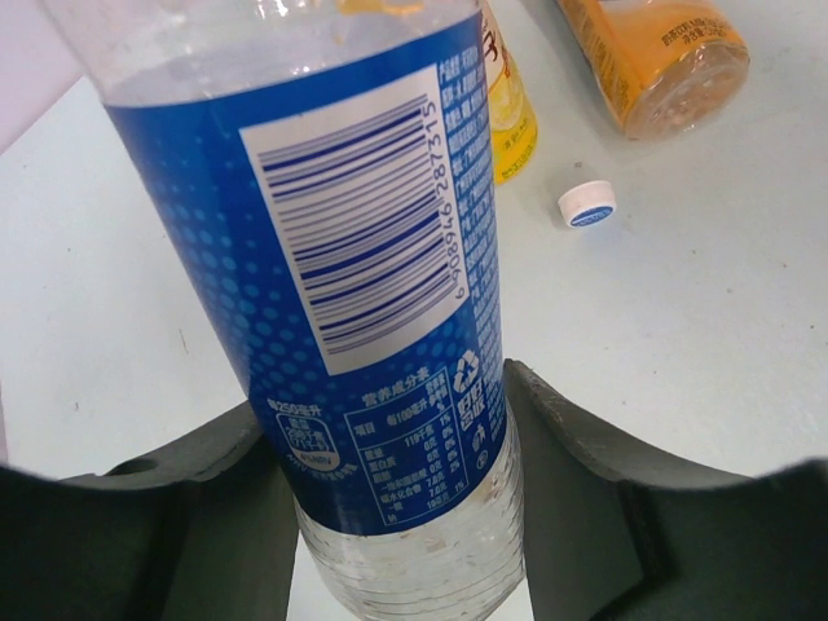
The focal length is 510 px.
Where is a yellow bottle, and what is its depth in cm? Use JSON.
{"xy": [512, 122], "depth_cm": 29.0}
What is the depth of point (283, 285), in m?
0.066
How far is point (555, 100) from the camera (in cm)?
33.7
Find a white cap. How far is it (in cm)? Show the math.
Location: (588, 203)
Endpoints: (562, 212), (614, 195)
Apparent size = √((614 - 562)² + (212 - 195)²) = 55 px
Real size ≈ 3.0 cm
Distance = focal length · real size / apparent size = 510 · 3.0 / 55 = 27.8 cm
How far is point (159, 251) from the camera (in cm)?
46.3
